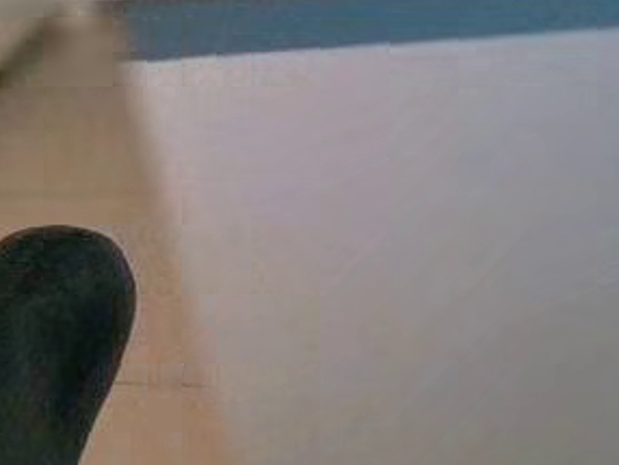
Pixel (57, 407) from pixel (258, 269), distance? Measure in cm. 52.9 centimetres
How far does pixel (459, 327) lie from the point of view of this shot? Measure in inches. 24.6 inches
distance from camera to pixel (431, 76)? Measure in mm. 514 millimetres
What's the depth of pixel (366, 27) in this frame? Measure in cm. 49.9 centimetres
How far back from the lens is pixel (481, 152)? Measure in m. 0.540 metres
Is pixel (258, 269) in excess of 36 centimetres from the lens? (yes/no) yes
